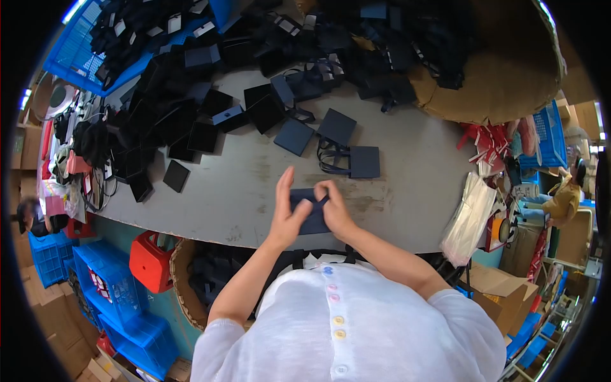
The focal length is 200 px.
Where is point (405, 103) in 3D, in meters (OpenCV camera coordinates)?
(0.321, -0.318, 0.583)

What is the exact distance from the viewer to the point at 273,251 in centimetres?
34.1

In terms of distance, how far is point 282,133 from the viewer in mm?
535

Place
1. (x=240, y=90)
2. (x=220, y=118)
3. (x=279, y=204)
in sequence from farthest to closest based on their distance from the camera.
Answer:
(x=240, y=90)
(x=220, y=118)
(x=279, y=204)

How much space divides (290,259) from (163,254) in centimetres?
86.3

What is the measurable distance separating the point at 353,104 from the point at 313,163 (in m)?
0.23

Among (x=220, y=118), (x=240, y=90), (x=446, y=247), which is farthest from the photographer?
(x=446, y=247)

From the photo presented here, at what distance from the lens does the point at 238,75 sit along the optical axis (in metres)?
0.53

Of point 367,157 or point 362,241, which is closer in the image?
point 362,241

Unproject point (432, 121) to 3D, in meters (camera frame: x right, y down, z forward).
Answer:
(0.435, -0.268, 0.593)

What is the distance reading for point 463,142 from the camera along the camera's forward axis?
602 mm

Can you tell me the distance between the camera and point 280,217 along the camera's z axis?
0.35 meters

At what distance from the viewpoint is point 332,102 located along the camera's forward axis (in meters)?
0.57

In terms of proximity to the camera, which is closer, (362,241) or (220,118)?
(362,241)

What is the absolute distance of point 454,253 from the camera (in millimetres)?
613

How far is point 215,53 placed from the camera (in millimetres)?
444

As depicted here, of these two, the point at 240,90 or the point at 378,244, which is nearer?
the point at 378,244

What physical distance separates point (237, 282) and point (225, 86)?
586mm

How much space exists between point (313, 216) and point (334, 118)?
31.1cm

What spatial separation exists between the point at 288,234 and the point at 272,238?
31 millimetres

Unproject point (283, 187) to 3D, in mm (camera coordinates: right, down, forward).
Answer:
(-56, -14, 360)

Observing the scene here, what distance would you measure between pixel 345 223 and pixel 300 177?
0.25m

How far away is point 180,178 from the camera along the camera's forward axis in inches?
21.13
